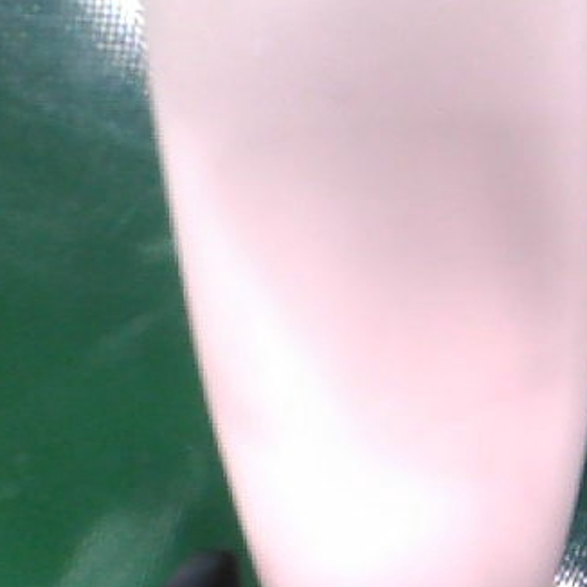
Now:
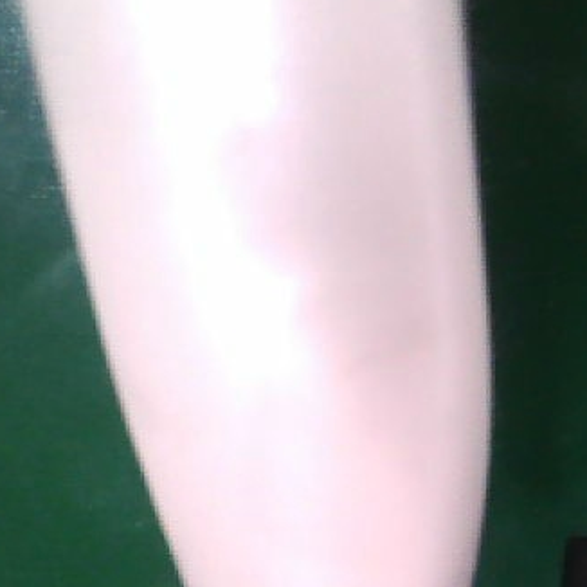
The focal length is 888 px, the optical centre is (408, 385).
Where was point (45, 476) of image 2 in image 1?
[94, 526]
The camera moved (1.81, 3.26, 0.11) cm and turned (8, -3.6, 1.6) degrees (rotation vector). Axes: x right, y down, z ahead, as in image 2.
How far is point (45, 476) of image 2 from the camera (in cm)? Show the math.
Match in image 1: (94, 526)
Lens distortion: small
Without the rotation = (94, 526) rotated by (-8, 3.6, -1.6) degrees = (152, 661)
Shift in y = 661 - 476 = 185 px
Pixels from centre = 661 - 385 = 276 px
Depth = (focal length * move down - pixels from centre * move ahead) / shift = (888 * 3.26 - 276 * 0.11) / 185 = (2894.88 - 30.36) / 185 = 2864.52 / 185 = 15.5 cm
